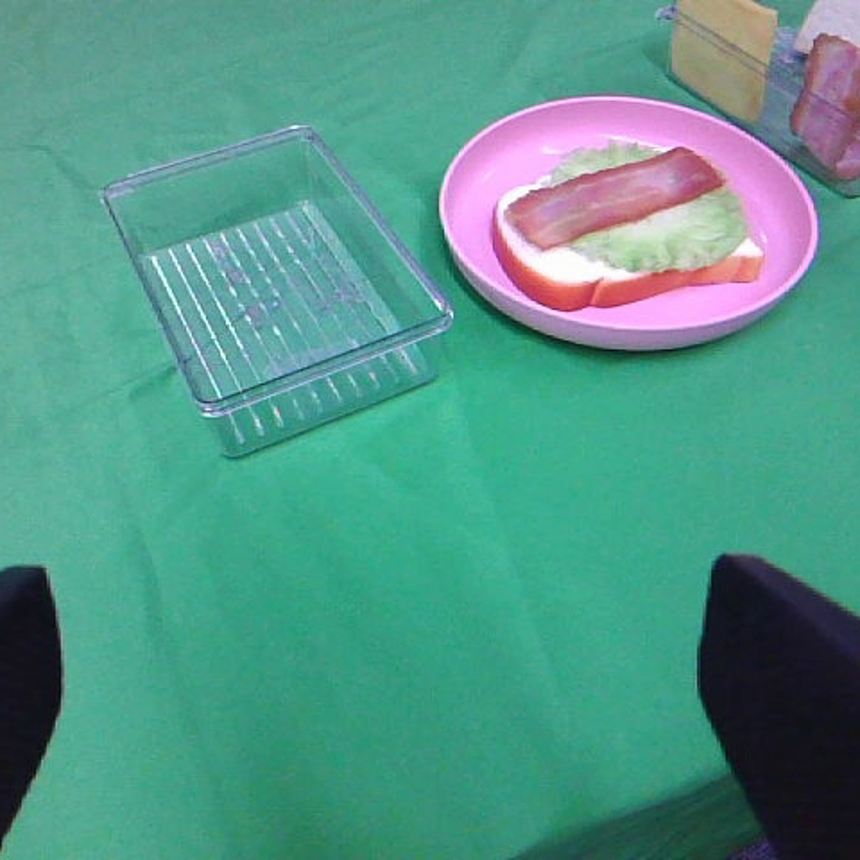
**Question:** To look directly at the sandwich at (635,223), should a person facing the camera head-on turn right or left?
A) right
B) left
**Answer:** B

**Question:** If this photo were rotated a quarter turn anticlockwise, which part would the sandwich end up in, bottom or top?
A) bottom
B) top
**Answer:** B

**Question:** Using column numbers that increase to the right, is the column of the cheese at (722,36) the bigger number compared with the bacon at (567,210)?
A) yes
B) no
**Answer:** A

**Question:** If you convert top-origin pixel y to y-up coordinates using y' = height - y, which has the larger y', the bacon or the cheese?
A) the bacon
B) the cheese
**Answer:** B

